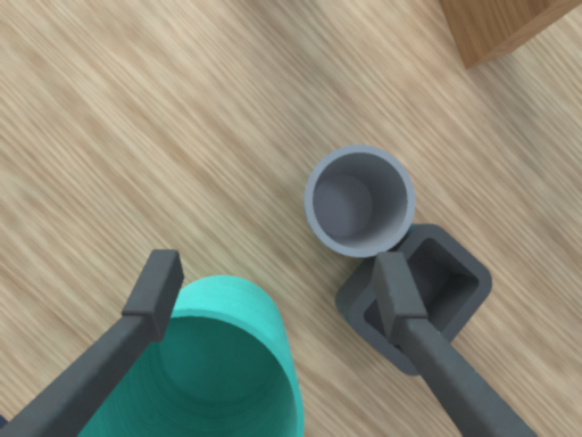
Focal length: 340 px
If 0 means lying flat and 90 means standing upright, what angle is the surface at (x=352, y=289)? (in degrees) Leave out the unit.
90
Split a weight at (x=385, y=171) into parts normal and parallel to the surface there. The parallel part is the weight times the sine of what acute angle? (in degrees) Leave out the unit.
85
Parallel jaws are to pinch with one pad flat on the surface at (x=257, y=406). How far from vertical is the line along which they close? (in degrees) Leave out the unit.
89
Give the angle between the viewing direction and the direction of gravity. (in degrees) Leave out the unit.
5
